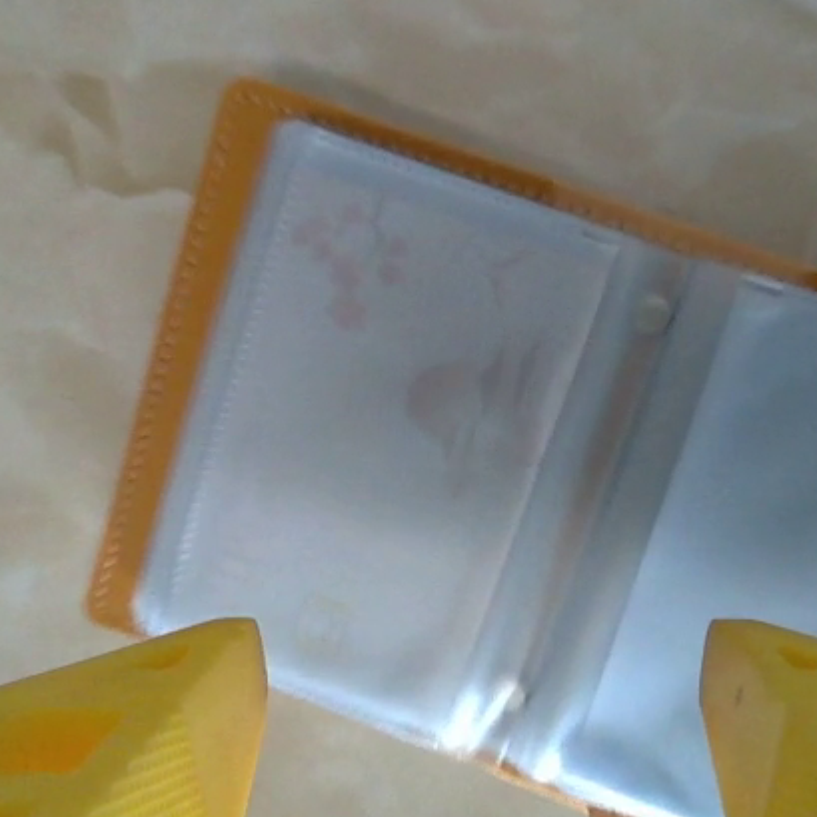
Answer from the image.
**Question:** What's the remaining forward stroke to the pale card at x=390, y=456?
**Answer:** I'd say 4.3 cm.

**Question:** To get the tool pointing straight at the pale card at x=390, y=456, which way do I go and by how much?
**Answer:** Jog 1.5 cm to the left and 0.1 cm up.

